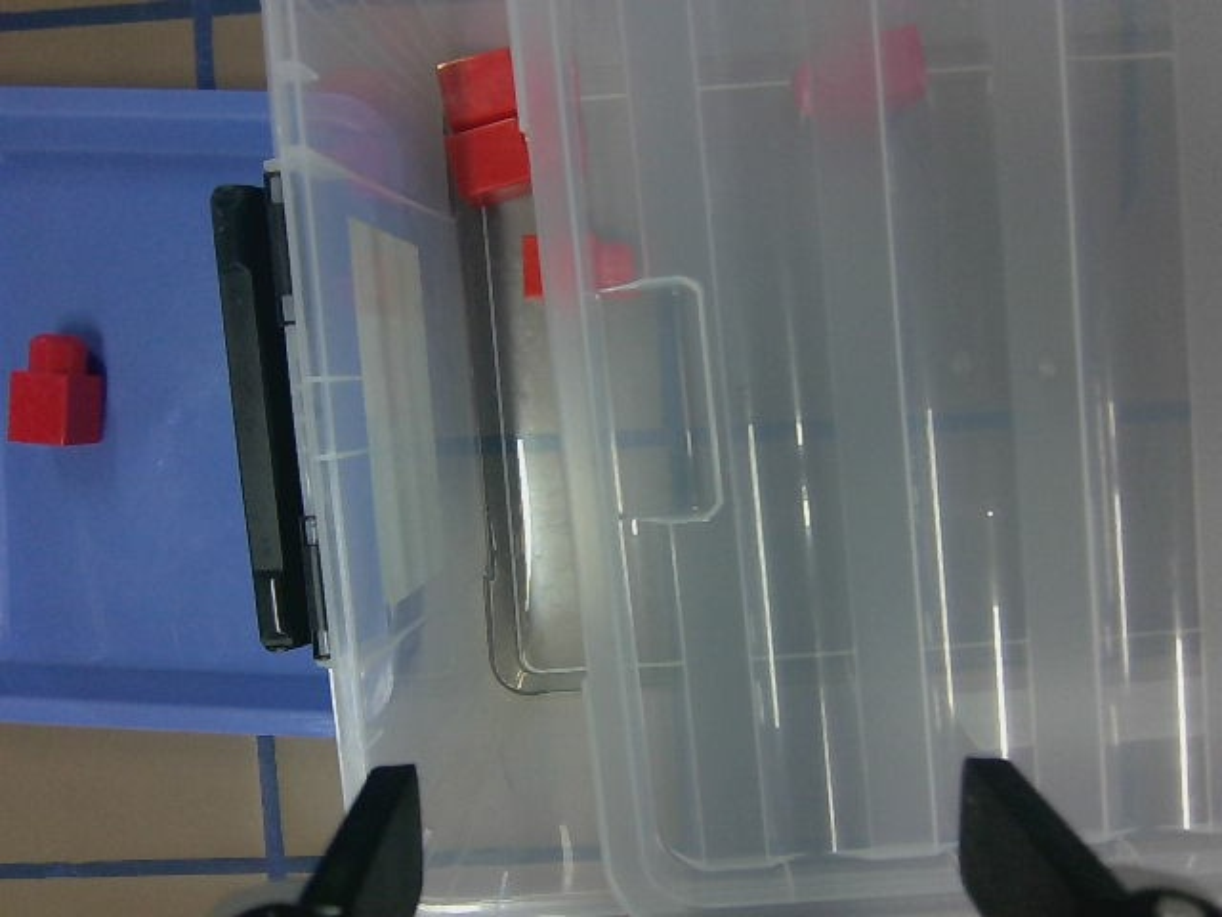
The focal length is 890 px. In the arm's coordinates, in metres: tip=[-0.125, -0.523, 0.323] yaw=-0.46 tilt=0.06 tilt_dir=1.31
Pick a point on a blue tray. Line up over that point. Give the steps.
Blue tray: at (125, 568)
Spot straight below the gripper: (651, 535)
Error right in the picture ≈ -0.293 m
Error up in the picture ≈ -0.015 m
Picture right, in the arm's axes = (cos(yaw), sin(yaw)) = (cos(-0.46), sin(-0.46)) = (0.896, -0.444)
Picture up, in the arm's axes = (-sin(yaw), cos(yaw)) = (0.444, 0.896)
Move = error right × picture right + error up × picture up = -0.293 × (0.896, -0.444) + (-0.015) × (0.444, 0.896) = (-0.269, 0.117) m
New position = tip + move = (-0.125, -0.523) + (-0.269, 0.117) = (-0.394, -0.406) m
Distance to move = √((-0.269)² + 0.117²) = 0.293 m
Lined up already (within 0.02 m)? 0.293 ≥ 0.02, so no
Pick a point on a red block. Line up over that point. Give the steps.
Red block: at (52, 396)
Spot straight below the gripper: (651, 535)
Error right in the picture ≈ -0.305 m
Error up in the picture ≈ 0.080 m
Picture right, in the arm's axes = (cos(yaw), sin(yaw)) = (cos(-0.46), sin(-0.46)) = (0.896, -0.444)
Picture up, in the arm's axes = (-sin(yaw), cos(yaw)) = (0.444, 0.896)
Move = error right × picture right + error up × picture up = -0.305 × (0.896, -0.444) + 0.080 × (0.444, 0.896) = (-0.238, 0.207) m
New position = tip + move = (-0.125, -0.523) + (-0.238, 0.207) = (-0.363, -0.316) m
Distance to move = √((-0.238)² + 0.207²) = 0.315 m
Lined up already (within 0.02 m)? 0.315 ≥ 0.02, so no
